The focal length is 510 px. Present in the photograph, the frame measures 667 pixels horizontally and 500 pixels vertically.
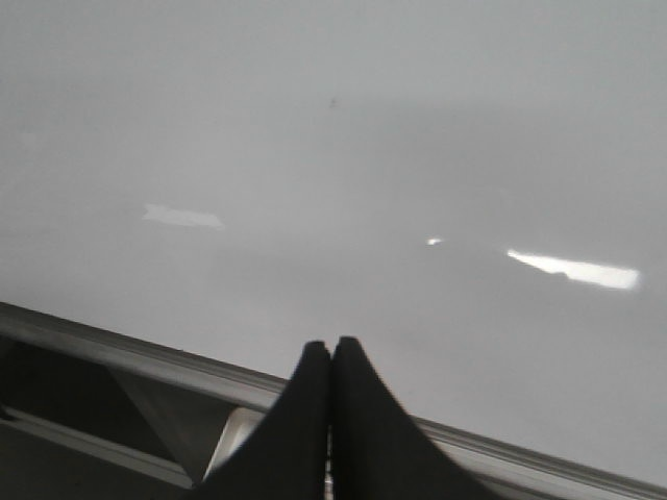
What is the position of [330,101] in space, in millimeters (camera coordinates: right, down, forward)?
(-3, -69, 257)

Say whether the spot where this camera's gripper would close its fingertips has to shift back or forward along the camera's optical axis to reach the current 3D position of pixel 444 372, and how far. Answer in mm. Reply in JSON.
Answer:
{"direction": "forward", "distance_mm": 130}

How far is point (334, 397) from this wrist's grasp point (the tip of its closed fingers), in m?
0.03

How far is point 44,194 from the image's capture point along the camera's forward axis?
309 mm

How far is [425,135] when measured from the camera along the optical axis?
0.24m

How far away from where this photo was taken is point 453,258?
24.4 cm

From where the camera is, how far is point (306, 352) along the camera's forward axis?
103mm

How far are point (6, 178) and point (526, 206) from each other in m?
0.30

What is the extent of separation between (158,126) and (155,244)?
0.07 m

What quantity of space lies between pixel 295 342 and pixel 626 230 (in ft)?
0.54

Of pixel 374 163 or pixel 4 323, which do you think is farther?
pixel 4 323

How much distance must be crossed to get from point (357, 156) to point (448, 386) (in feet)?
0.40

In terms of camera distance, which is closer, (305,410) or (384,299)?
(305,410)

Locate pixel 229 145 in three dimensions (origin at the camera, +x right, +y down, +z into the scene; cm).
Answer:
(-5.8, -5.0, 27.4)

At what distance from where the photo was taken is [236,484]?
0.207 feet

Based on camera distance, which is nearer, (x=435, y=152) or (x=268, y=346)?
(x=435, y=152)

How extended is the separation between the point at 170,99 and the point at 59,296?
0.450 ft

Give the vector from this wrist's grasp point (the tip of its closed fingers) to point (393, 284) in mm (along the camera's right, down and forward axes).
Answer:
(27, -9, 135)

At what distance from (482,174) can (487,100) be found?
34mm

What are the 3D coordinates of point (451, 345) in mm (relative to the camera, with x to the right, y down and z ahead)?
(55, 51, 246)

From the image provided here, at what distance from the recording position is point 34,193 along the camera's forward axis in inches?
12.24

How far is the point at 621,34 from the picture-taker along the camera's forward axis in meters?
0.22

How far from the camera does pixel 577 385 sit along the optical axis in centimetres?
23.1

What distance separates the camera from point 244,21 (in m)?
0.27

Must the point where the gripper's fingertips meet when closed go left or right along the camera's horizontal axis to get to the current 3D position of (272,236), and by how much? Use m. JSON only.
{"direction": "left", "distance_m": 0.035}

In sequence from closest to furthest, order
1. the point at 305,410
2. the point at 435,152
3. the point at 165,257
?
the point at 305,410 → the point at 435,152 → the point at 165,257

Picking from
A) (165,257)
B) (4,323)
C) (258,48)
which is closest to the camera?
(258,48)
